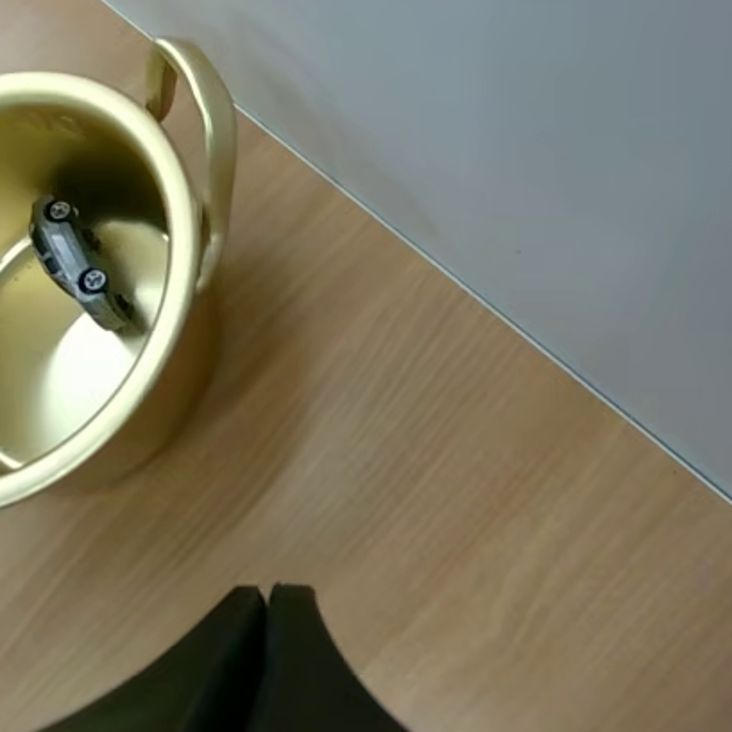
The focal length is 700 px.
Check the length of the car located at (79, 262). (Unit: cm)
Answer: Maybe 6.1 cm.
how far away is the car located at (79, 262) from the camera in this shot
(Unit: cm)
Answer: Roughly 28.1 cm.
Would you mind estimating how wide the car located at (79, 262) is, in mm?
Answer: About 22 mm, judging by the image.
